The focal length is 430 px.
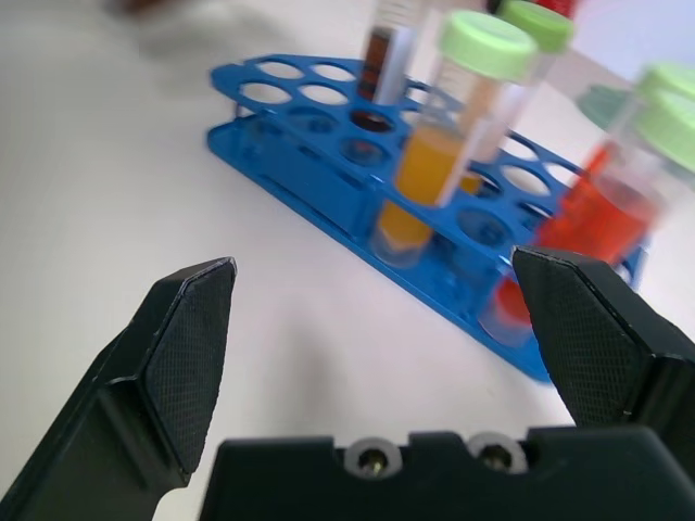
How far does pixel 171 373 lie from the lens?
6.8 cm

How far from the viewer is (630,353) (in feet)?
0.207

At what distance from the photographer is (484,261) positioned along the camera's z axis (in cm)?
18.5

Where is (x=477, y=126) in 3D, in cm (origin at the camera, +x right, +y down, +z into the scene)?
(5.3, -5.3, 16.9)

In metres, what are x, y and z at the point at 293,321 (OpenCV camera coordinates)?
(-0.022, 0.028, 0.193)

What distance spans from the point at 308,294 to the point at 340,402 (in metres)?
0.056

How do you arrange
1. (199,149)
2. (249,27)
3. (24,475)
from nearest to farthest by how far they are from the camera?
1. (24,475)
2. (199,149)
3. (249,27)

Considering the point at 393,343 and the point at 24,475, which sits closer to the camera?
the point at 24,475

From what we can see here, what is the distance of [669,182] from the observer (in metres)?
0.138

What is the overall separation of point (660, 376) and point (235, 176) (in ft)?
0.761

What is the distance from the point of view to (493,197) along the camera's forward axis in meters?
0.229

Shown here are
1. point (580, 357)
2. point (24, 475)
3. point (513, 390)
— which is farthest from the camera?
point (513, 390)

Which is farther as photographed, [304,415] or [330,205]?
[330,205]

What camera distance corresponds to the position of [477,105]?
163 mm

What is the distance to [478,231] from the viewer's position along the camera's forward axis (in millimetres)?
206

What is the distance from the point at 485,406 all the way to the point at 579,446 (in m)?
0.149

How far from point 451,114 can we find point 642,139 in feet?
0.216

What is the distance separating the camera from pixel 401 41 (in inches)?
9.48

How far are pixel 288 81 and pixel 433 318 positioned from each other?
165mm

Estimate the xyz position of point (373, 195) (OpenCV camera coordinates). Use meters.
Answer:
(0.015, -0.032, 0.212)

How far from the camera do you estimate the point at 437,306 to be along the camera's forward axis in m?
0.215

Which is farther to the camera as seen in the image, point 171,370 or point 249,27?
point 249,27

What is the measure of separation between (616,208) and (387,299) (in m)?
0.107
